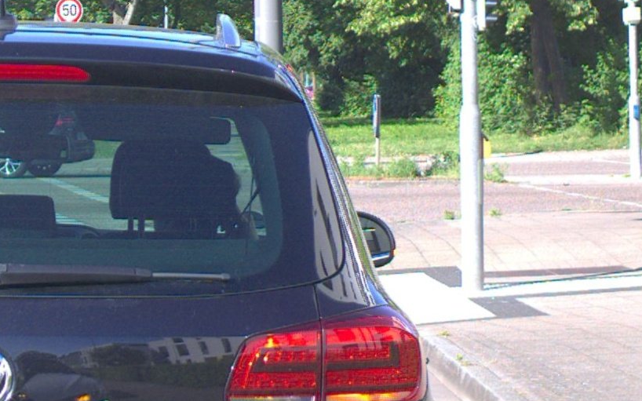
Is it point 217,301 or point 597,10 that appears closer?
point 217,301

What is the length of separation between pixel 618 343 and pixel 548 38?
44.3 m

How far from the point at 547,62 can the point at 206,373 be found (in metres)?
54.9

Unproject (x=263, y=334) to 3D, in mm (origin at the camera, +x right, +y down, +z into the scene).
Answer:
(-103, 239, 4830)

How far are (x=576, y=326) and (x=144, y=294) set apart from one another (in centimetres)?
1201

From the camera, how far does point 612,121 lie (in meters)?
52.1

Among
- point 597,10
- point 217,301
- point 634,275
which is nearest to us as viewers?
point 217,301

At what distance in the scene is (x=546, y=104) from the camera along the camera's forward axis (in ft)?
185

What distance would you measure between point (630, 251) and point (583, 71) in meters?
30.0

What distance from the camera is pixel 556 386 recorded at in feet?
43.6

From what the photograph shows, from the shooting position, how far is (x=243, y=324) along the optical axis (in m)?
4.76

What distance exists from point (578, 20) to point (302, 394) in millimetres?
48701

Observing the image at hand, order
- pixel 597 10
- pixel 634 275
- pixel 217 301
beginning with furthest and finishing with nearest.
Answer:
pixel 597 10
pixel 634 275
pixel 217 301

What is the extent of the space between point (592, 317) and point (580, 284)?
108 inches

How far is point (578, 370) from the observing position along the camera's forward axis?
1390 cm

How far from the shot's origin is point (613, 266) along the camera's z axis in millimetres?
21812

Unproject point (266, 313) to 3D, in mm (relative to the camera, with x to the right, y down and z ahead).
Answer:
(-98, 201, 4834)

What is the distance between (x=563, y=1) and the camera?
51995 mm

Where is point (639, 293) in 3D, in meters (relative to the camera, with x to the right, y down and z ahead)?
(2.22, 0.64, 19.02)

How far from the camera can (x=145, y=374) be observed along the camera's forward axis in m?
4.67

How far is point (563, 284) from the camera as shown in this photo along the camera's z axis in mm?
20162

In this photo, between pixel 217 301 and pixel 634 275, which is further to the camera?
pixel 634 275
